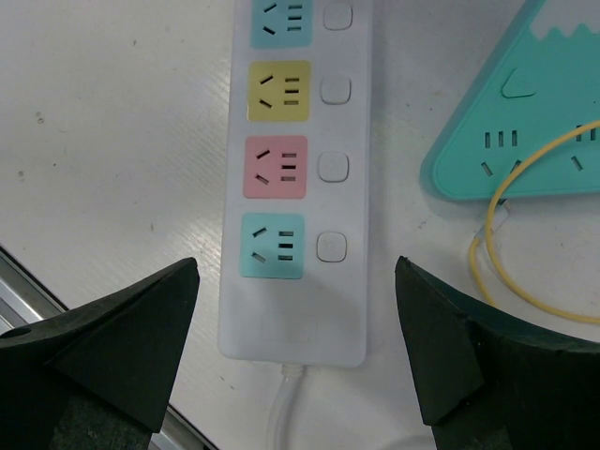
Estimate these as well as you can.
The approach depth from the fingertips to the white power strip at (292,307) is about 7 mm.
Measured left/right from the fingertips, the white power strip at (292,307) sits 2 mm left.
